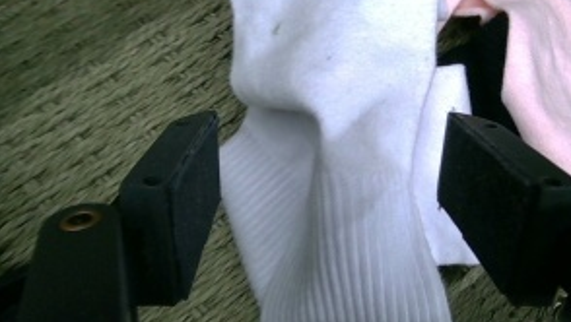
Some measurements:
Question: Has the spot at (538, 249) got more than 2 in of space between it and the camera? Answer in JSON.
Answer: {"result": true}

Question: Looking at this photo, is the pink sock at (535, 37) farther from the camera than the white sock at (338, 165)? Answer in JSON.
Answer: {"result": true}

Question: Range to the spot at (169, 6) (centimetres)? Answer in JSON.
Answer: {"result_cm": 19.5}

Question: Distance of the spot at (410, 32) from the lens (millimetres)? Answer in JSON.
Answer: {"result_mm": 138}

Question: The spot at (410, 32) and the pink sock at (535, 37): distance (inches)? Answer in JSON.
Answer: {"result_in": 3.0}

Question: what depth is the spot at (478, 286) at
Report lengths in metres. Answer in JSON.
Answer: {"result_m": 0.200}

